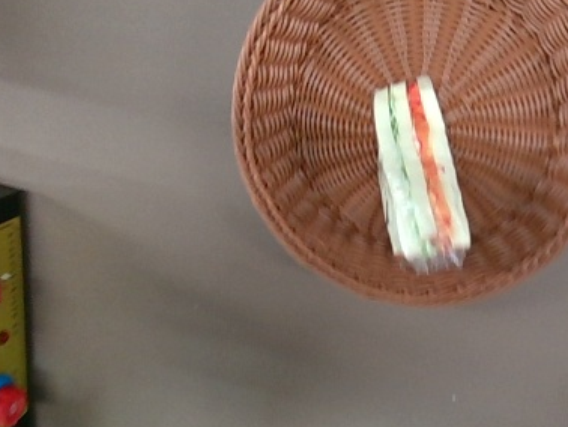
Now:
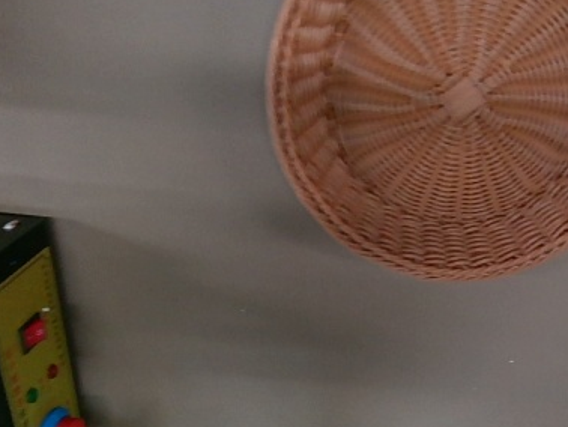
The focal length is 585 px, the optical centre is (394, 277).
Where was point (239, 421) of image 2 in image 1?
[180, 418]
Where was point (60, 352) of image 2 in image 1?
[15, 321]
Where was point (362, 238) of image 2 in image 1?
[308, 248]
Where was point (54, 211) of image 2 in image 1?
[30, 185]
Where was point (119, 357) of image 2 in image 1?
[73, 335]
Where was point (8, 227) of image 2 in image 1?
out of view
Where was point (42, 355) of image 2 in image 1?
out of view
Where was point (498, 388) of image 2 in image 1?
[437, 423]
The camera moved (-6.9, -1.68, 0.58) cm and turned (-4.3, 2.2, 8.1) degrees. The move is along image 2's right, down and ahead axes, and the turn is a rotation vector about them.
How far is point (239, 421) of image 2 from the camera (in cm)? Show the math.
Match in image 1: (180, 418)
Lens distortion: small
With the camera's turn undone = (180, 418) rotated by (4.3, -2.2, -8.1) degrees = (177, 404)
Disparity in x = 177 - 239 = -62 px
Pixels from centre = 177 - 394 = -217 px
Depth = (focal length × move right - pixels from centre × move ahead) / disparity = (585 × (-6.9) - (-217) × 0.58) / (-62) = (-4036.5 - (-125.86)) / (-62) = -3910.64 / (-62) = 63.1 cm
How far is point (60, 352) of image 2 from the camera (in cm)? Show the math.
Match in image 1: (15, 321)
Lens distortion: small
With the camera's turn undone = (15, 321) rotated by (4.3, -2.2, -8.1) degrees = (-8, 333)
Disparity in x = -8 - 60 = -68 px
Pixels from centre = -8 - 394 = -402 px
Depth = (focal length × move right - pixels from centre × move ahead) / disparity = (585 × (-6.9) - (-402) × 0.58) / (-68) = (-4036.5 - (-233.16)) / (-68) = -3803.34 / (-68) = 55.9 cm
